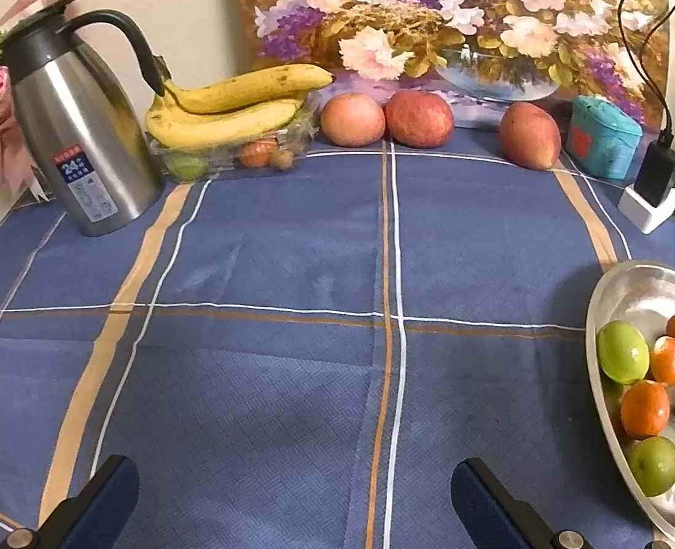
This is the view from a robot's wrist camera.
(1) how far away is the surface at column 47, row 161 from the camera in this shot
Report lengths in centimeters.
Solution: 29.0
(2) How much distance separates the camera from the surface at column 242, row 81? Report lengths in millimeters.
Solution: 368
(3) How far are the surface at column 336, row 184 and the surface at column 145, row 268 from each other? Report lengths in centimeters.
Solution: 20.1
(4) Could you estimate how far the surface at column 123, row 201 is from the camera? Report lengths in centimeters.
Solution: 36.0
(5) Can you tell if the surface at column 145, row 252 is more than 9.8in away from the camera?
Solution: yep
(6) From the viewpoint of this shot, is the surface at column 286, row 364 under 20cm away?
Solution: nope
